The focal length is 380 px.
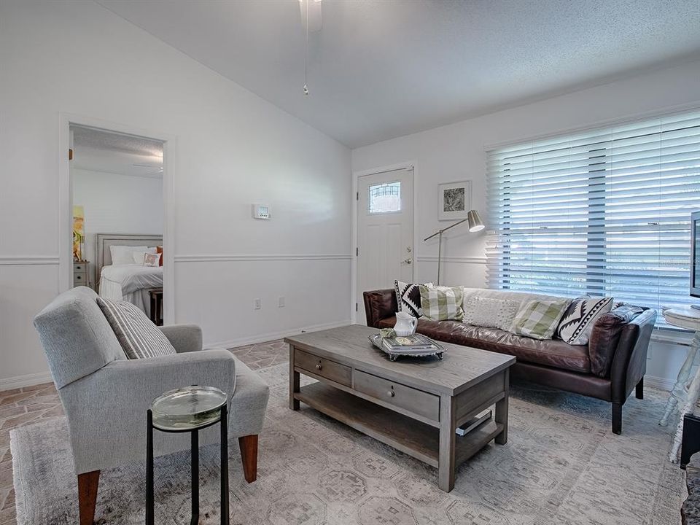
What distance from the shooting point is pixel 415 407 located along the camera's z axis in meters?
1.80

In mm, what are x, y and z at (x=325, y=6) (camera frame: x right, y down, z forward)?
(-178, -1866, 2781)

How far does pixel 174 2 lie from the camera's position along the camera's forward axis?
3012mm

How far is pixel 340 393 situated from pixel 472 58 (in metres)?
2.72

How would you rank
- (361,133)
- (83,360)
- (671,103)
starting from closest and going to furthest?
(83,360) < (671,103) < (361,133)

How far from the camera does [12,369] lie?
2.97 metres

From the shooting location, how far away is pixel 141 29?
3.45m

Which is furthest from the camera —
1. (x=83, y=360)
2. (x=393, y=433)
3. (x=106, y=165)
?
(x=106, y=165)

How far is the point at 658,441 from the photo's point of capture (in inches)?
83.9

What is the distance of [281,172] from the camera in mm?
4539

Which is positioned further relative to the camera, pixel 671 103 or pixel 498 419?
pixel 671 103

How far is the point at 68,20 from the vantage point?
310cm

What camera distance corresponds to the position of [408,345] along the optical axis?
2.07 m

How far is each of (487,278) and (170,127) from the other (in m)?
3.46

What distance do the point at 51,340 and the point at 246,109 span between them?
3.48 m

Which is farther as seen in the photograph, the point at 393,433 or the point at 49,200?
the point at 49,200

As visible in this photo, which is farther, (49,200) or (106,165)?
(106,165)

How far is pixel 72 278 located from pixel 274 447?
2.44 meters

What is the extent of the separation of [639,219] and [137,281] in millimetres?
5389

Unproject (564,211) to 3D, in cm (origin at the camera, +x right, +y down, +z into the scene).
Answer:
(191, -46, 340)

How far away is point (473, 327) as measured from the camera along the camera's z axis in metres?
3.17

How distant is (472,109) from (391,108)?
826 mm

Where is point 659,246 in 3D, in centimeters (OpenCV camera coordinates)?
(238, -12, 294)
